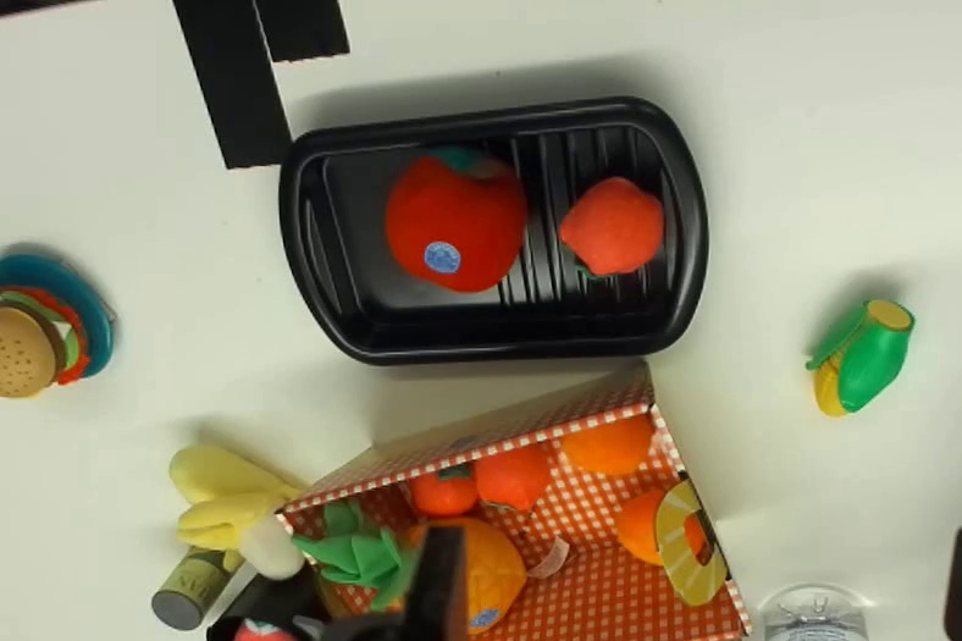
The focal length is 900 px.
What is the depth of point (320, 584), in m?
0.688
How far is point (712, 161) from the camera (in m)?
0.505
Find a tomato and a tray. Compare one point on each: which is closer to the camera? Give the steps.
Tomato: at (458, 225), depth ≈ 47.8 cm
Tray: at (490, 347), depth ≈ 56.7 cm
Comparison: 47.8 < 56.7
Answer: tomato
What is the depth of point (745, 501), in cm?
63.0
